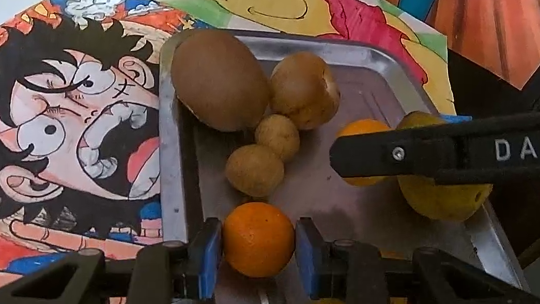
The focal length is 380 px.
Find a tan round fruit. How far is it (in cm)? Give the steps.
Pixel: (304, 89)
Edges: (287, 56), (318, 127)
Span in the image = √((318 − 287)² + (127 − 56)²) = 77 px
Actual span ≈ 4.6 cm
Depth = focal length × actual span ÷ span in the image = 380 × 4.6 ÷ 77 = 22.7 cm
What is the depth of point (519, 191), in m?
0.765
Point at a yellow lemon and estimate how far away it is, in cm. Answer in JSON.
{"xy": [444, 198], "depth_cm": 18.3}
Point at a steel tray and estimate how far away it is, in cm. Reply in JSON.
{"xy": [364, 66], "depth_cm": 31.6}
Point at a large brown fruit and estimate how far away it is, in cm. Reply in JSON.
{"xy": [220, 80], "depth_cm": 20.5}
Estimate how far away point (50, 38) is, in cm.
24.5
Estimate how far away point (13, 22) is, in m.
0.243
